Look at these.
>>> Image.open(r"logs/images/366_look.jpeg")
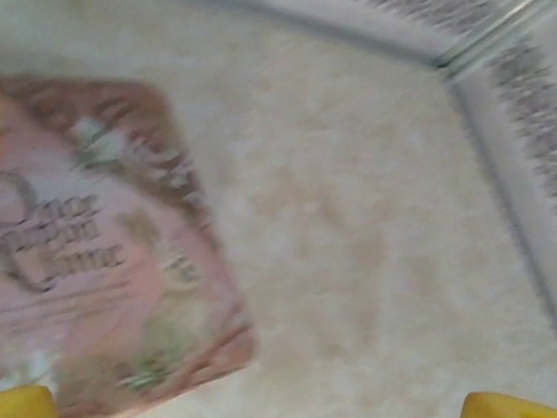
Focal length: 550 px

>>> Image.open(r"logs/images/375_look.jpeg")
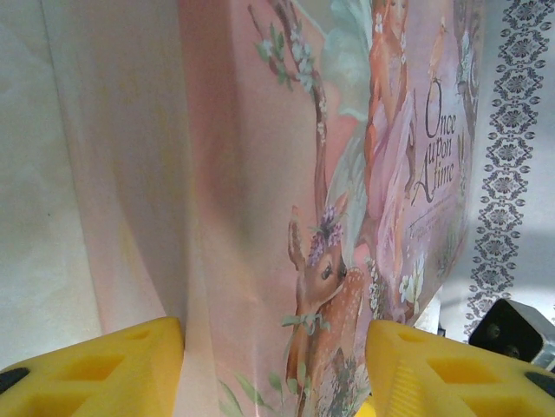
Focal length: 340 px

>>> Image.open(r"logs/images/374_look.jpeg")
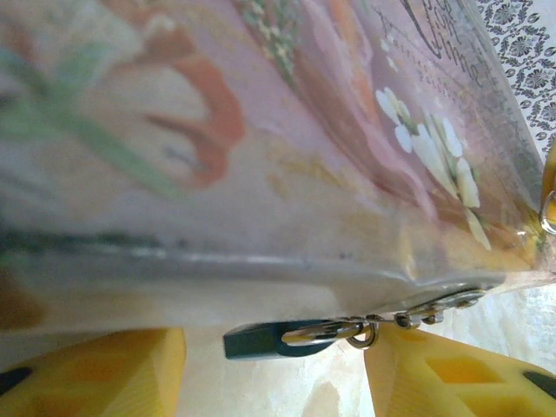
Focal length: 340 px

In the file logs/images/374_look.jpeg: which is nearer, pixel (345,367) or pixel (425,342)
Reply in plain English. Pixel (425,342), by the look of it.
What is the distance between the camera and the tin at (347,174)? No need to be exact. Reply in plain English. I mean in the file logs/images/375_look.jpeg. Around 93 millimeters.
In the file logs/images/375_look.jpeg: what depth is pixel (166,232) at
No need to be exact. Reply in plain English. Approximately 85 millimeters.
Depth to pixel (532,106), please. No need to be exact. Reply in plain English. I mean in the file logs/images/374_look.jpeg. 567 millimeters.
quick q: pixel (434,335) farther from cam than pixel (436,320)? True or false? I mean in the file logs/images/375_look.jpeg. False
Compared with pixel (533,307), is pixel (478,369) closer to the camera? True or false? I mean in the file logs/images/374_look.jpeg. True
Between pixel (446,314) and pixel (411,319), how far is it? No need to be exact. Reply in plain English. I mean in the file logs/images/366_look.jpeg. That's roughly 59 millimeters.
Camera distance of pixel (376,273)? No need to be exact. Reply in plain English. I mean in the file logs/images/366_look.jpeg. That's 522 millimeters.
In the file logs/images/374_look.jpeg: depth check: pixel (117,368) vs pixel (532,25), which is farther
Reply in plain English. Pixel (532,25) is farther.
